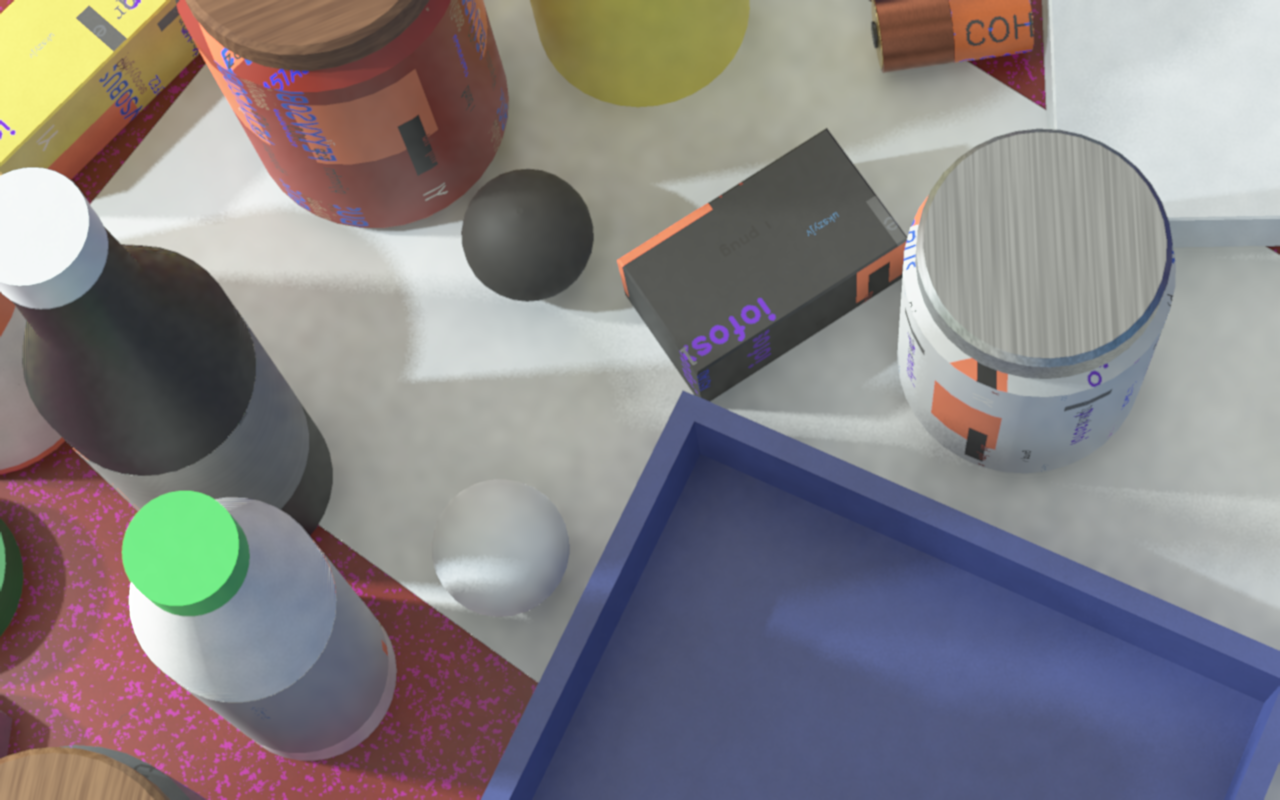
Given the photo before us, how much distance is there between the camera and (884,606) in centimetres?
79.9

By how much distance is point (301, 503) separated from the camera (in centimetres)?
79.8

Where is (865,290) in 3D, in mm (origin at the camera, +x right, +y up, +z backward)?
(72, 35, -821)

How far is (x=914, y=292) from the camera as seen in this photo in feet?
2.419

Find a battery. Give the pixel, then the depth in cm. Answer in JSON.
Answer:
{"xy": [948, 31], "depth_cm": 83.3}

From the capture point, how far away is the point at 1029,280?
71.7 cm

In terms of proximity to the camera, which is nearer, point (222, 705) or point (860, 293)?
point (222, 705)

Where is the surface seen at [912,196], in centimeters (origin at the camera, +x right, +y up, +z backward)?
(9.0, 6.7, -84.2)

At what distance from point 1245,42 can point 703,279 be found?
19.2cm

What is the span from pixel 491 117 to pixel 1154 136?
21.3 centimetres

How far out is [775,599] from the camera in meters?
0.802

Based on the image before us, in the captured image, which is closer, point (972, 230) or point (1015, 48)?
point (972, 230)

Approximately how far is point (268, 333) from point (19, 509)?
9.9 cm

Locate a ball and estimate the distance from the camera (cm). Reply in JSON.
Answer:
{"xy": [527, 235], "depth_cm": 80.4}

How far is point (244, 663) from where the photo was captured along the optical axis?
0.681 meters

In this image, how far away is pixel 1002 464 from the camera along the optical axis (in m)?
0.798

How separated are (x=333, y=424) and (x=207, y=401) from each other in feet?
0.479

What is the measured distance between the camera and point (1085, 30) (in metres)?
0.827

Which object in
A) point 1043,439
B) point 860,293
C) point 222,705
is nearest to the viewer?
point 222,705
